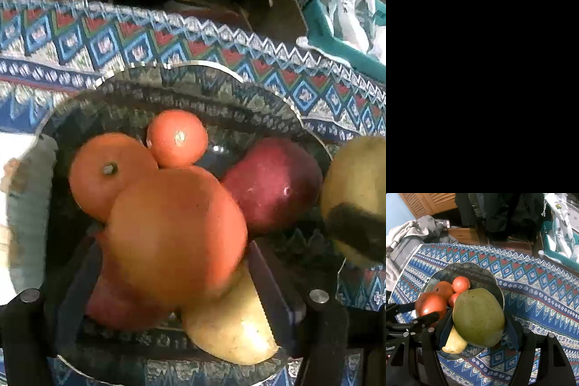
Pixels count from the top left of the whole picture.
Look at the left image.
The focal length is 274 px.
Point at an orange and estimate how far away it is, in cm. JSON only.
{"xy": [175, 234], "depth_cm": 9.7}
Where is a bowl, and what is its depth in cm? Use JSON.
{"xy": [197, 83], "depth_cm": 21.3}
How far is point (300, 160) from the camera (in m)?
0.176
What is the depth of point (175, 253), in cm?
9.5
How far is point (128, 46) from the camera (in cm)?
24.2
